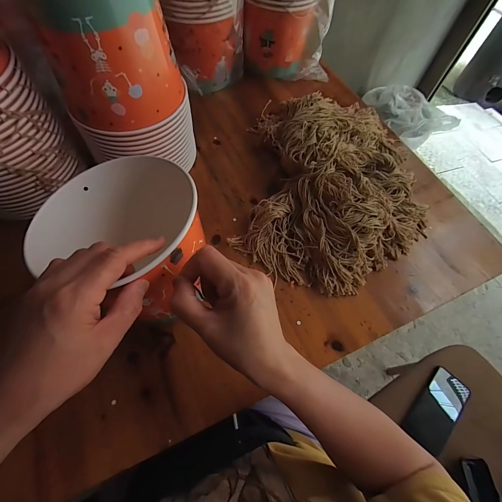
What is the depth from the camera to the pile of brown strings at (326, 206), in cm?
43.8
